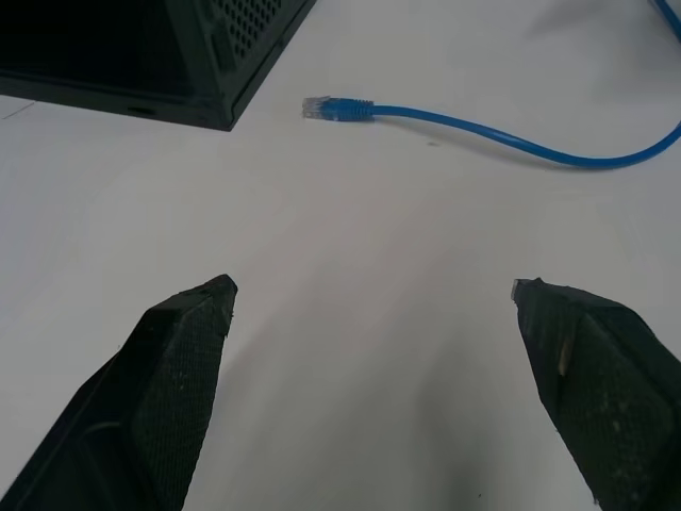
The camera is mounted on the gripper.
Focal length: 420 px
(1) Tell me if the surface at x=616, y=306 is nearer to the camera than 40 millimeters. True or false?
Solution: false
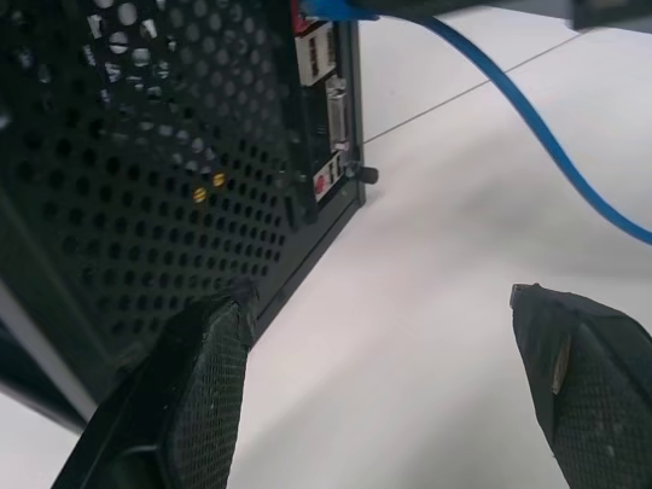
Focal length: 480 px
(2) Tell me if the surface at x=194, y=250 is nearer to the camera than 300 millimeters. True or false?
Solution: true
